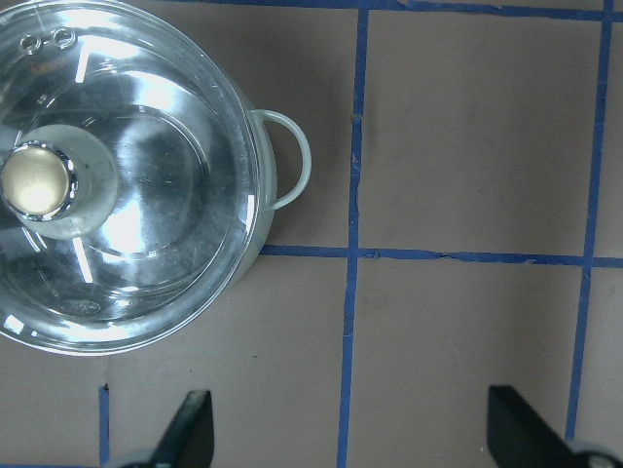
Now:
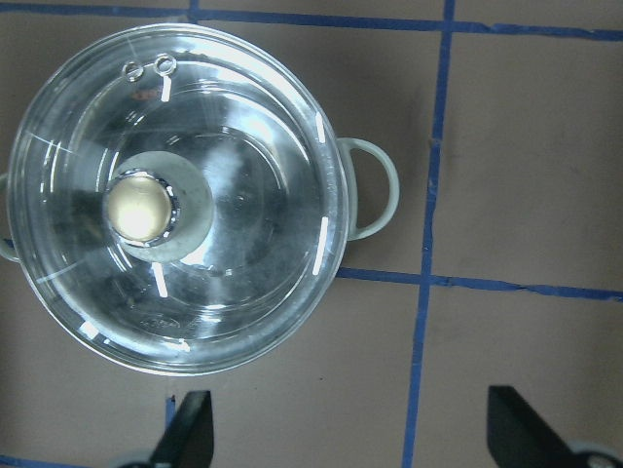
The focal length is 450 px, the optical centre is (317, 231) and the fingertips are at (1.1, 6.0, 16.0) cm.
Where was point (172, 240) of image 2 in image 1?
[75, 214]
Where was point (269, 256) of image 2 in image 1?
[193, 235]
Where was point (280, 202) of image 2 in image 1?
[202, 179]
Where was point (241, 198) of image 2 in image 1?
[163, 178]
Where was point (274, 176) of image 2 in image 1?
[195, 154]
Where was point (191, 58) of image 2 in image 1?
[94, 32]
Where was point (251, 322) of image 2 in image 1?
[171, 297]
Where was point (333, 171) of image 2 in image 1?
[243, 140]
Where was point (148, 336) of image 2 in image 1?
[64, 318]
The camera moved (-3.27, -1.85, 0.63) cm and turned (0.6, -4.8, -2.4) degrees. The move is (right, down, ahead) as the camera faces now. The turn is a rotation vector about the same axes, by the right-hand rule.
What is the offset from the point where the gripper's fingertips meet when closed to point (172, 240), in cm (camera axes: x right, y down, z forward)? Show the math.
Match in image 1: (75, 214)
Lens distortion: small
With the camera's turn undone = (75, 214) rotated by (-0.6, 4.8, 2.4) degrees = (122, 210)
Disparity in x = 122 - 172 = -50 px
Pixels from centre = 122 - 317 = -195 px
Depth = (focal length * move right - pixels from centre * move ahead) / disparity = (450 * (-3.27) - (-195) * 0.63) / (-50) = (-1471.5 - (-122.85)) / (-50) = -1348.65 / (-50) = 27.0 cm
Right of the camera = (x - centre x) * depth / focal length = (172 - 317) * 27.0 / 450 = -8.7 cm
Down from the camera = (y - centre y) * depth / focal length = (240 - 231) * 27.0 / 450 = 0.5 cm
Offset = (right, down, depth) - fingertips = (-8.7, 0.5, 27.0) - (1.1, 6.0, 16.0) = (-9.8, -5.5, 11.0) cm
Between the fingers? no
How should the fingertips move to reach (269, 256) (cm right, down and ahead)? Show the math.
Match in image 1: (193, 235)
Lens distortion: small
With the camera's turn undone = (193, 235) rotated by (-0.6, 4.8, 2.4) degrees = (233, 235)
Disparity in x = 233 - 269 = -36 px
Pixels from centre = 233 - 317 = -84 px
Depth = (focal length * move right - pixels from centre * move ahead) / disparity = (450 * (-3.27) - (-84) * 0.63) / (-36) = (-1471.5 - (-52.92)) / (-36) = -1418.58 / (-36) = 39.4 cm
Right of the camera = (x - centre x) * depth / focal length = (269 - 317) * 39.4 / 450 = -4.2 cm
Down from the camera = (y - centre y) * depth / focal length = (256 - 231) * 39.4 / 450 = 2.2 cm
Offset = (right, down, depth) - fingertips = (-4.2, 2.2, 39.4) - (1.1, 6.0, 16.0) = (-5.3, -3.8, 23.4) cm
Between the fingers? no
